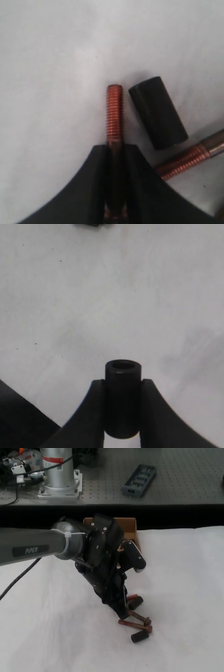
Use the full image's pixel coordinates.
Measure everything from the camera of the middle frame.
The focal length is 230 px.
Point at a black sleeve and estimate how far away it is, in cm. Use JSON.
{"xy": [122, 378], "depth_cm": 10.3}
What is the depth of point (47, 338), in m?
0.282
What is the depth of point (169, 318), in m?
0.275
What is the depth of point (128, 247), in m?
0.279
